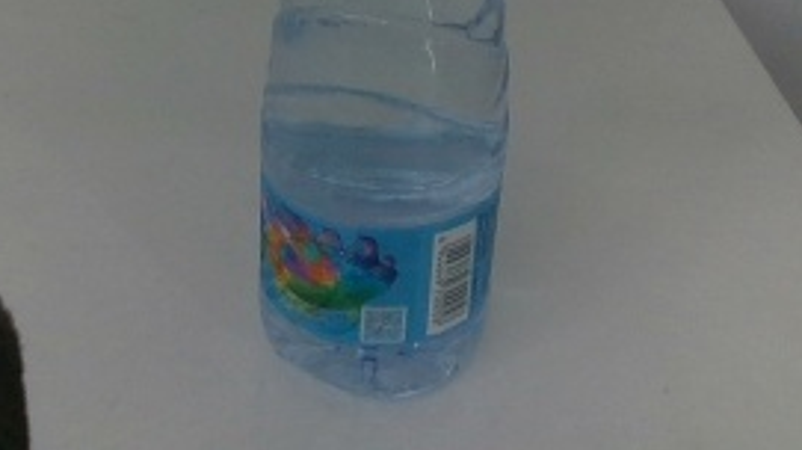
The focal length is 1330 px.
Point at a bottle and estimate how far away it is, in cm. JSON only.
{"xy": [386, 72], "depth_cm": 32.6}
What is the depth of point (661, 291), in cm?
41.8
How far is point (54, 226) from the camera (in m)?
0.432
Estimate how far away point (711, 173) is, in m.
0.483
